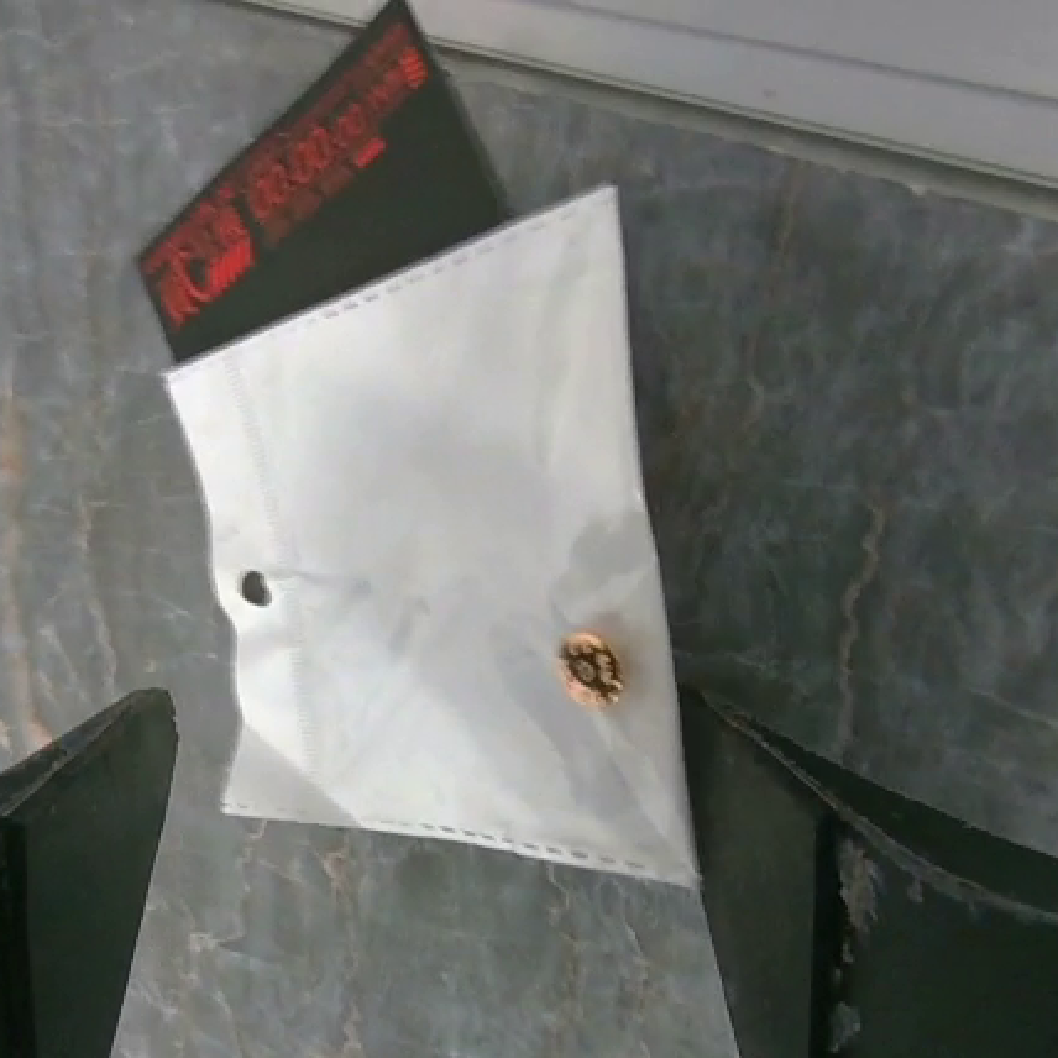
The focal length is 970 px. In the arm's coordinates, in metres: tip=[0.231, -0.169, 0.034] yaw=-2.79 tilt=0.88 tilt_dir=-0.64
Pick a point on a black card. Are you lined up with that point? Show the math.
Black card: at (310, 221)
Where the gripper would land, going straight down: (469, 689)
Gap right in the picture ~ -0.039 m
Gap up in the picture ~ 0.080 m
Picture right, in the arm's axes = (cos(yaw), sin(yaw)) = (cos(-2.79), sin(-2.79)) = (-0.939, -0.344)
Picture up, in the arm's axes = (-sin(yaw), cos(yaw)) = (0.344, -0.939)
Move = gap right * picture right + gap up * picture up = -0.039 * (-0.939, -0.344) + 0.080 * (0.344, -0.939) = (0.064, -0.062) m
Target = tip + move = (0.231, -0.169) + (0.064, -0.062) = (0.295, -0.231) m
Length of the move = sqrt(0.064**2 + (-0.062)**2) = 0.089 m
Lined up (within 0.02 m)? 0.089 >= 0.02, so no
